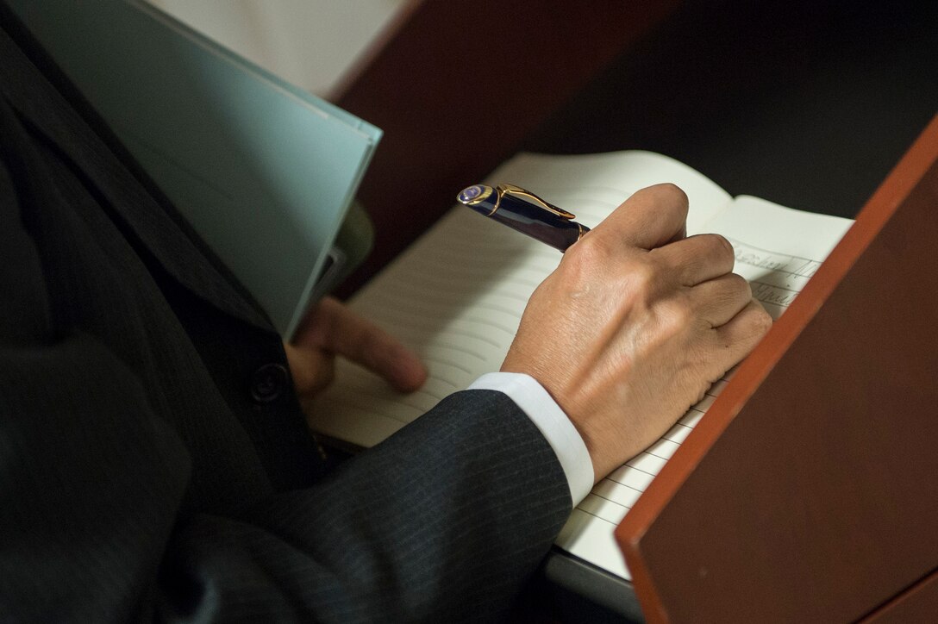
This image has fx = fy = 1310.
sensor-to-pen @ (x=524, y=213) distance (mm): 649
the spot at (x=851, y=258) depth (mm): 539
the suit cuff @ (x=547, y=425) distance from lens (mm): 612
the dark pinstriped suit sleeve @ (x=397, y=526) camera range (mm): 584
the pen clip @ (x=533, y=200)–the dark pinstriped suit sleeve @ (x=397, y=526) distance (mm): 180
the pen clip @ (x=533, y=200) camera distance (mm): 657
